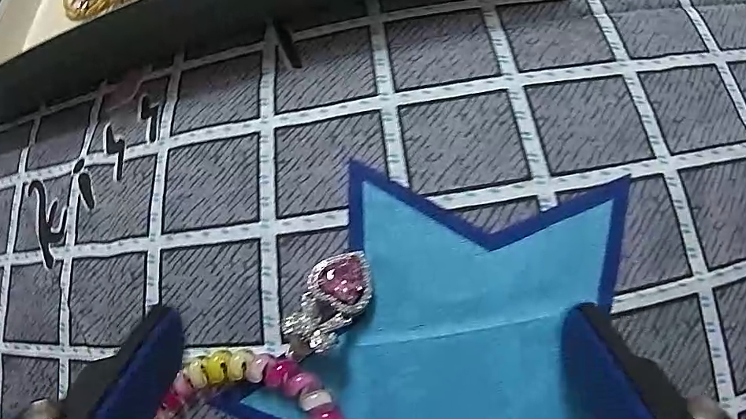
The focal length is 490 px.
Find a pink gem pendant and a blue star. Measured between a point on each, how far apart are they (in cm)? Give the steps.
Pink gem pendant: pixel (337, 291), depth ~ 13.1 cm
Blue star: pixel (455, 402), depth ~ 11.9 cm
Difference across the image ~ 4.3 cm
Depth difference = 13.1 - 11.9 = 1.2 cm
Straight-line distance = sqrt(difference across the image**2 + depth difference**2) = sqrt(4.3**2 + 1.2**2) = 4.5 cm
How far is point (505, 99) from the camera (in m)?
0.15
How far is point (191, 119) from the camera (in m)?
0.18
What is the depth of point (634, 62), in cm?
15.2
